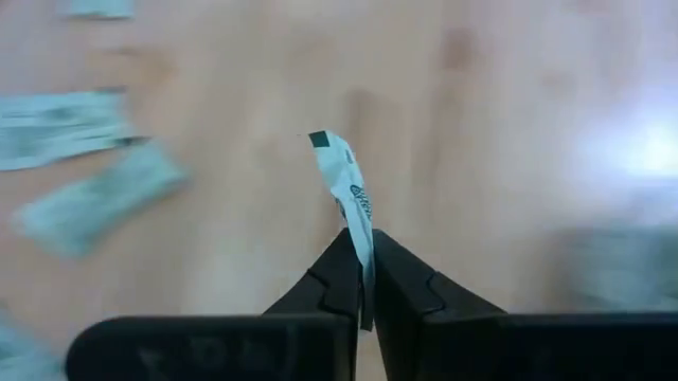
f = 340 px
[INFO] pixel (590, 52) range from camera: 0.23 metres
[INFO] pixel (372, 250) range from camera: 0.09 metres
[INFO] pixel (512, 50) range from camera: 0.22 metres
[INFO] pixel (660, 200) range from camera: 0.20 metres
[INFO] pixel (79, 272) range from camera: 0.14 metres
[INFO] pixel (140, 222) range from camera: 0.15 metres
